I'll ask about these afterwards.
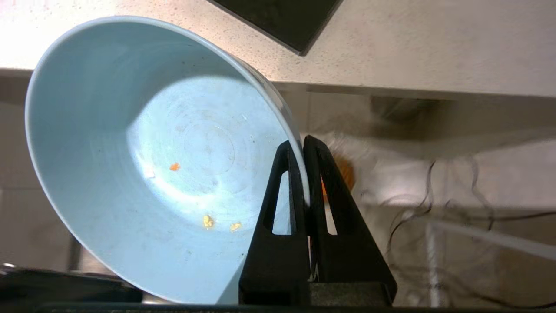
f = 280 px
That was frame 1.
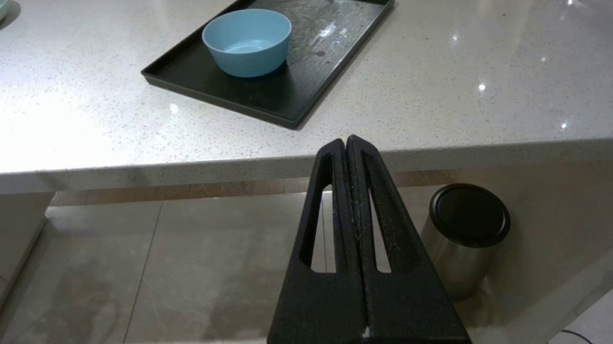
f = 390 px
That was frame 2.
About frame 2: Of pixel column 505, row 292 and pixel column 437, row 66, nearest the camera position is pixel column 437, row 66.
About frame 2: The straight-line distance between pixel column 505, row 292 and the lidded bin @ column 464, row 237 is 27.1 cm.
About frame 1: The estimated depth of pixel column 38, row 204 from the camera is 101.4 cm.
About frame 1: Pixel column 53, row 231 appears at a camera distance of 110.1 cm.
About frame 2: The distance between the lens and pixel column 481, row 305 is 114.9 cm.
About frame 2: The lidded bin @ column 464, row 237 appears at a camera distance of 96.0 cm.
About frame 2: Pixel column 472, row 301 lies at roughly 116.0 cm from the camera.
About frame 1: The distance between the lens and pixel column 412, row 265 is 117.3 cm.
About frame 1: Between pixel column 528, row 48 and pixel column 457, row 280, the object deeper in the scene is pixel column 457, row 280.
